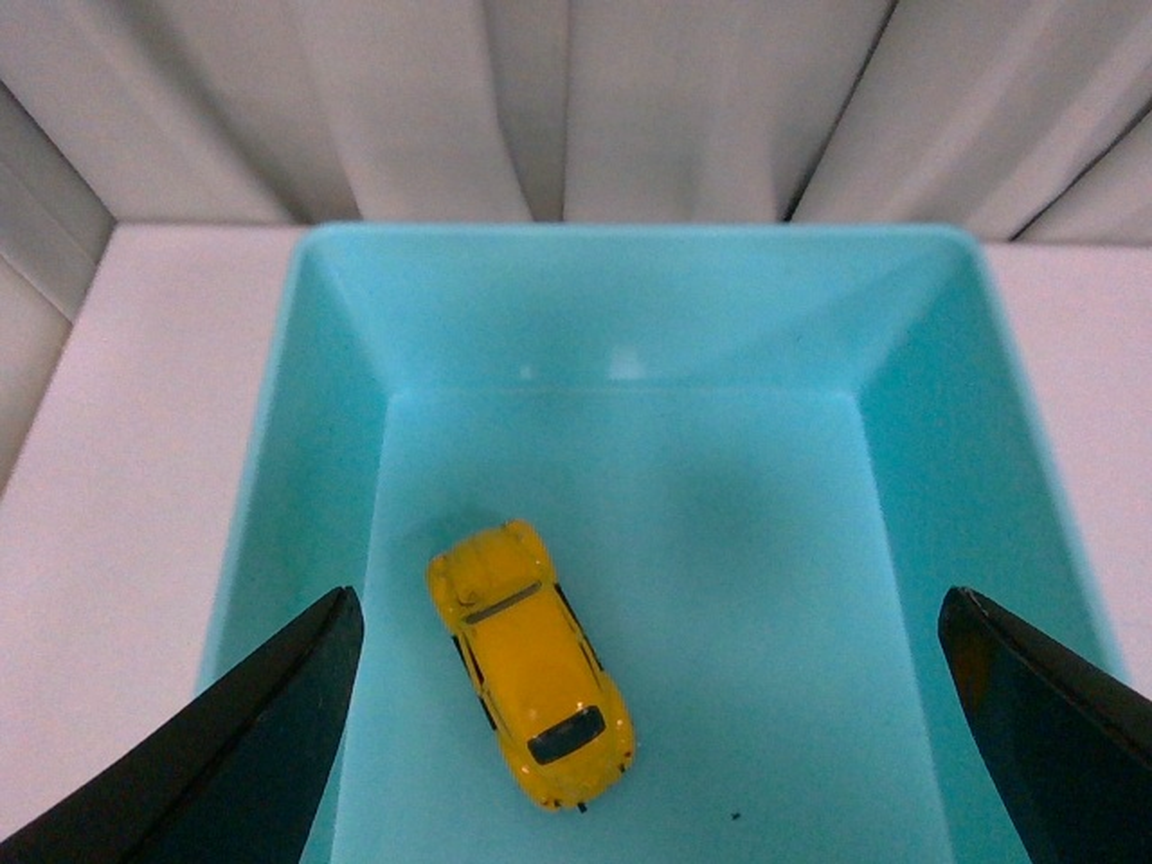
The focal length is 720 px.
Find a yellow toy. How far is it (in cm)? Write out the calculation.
Position in the image: (553, 706)
Edge pixels: (468, 538), (596, 794)
Size in pixels = sqrt((596 - 468)**2 + (794 - 538)**2) = 286 px
Physical size ~ 10.3 cm
Distance from the camera = focal length * physical size / size in pixels = 720 * 10.3 / 286 = 25.9 cm
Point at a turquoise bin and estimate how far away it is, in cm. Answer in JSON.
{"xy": [762, 436], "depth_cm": 33.8}
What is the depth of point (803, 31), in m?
0.272
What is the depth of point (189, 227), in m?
0.393
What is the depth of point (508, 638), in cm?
25.4
